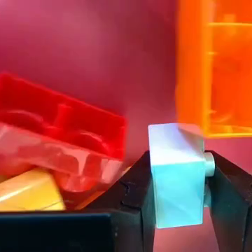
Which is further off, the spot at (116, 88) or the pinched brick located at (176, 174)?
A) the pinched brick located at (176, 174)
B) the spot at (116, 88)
B
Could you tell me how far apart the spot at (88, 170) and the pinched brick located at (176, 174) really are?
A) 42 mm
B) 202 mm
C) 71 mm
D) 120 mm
A
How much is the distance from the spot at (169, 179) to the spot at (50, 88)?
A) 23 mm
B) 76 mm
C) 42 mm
B
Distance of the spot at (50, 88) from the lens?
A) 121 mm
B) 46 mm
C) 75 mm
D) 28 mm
A
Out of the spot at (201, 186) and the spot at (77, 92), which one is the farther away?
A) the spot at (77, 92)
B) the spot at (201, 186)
A
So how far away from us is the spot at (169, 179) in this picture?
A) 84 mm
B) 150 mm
A
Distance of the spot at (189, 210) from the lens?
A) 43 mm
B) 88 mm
B
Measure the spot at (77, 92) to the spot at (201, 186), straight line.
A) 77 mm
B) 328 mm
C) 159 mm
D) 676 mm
A
